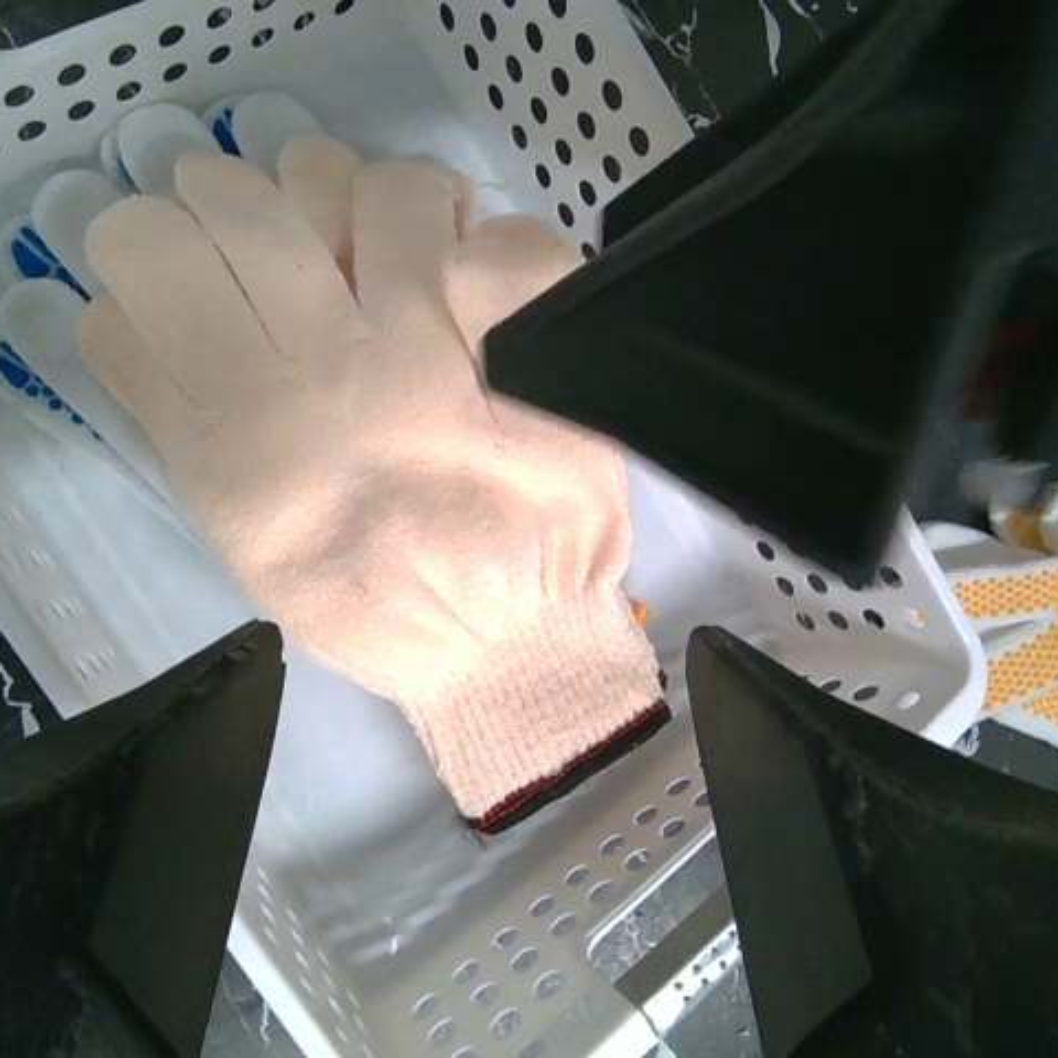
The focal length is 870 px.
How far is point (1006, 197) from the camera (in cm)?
9.3
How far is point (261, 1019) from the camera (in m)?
0.259
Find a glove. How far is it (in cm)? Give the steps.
Location: (428, 530)
Endpoints: (228, 159), (627, 748)
Apparent span = √((627 − 228)² + (748 − 159)²) = 711 px
Physical span ≈ 20.7 cm
Distance = focal length × physical span / apparent span = 870 × 20.7 / 711 = 25.3 cm
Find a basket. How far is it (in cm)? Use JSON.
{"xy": [395, 935], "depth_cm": 27.1}
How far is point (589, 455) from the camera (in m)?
0.263
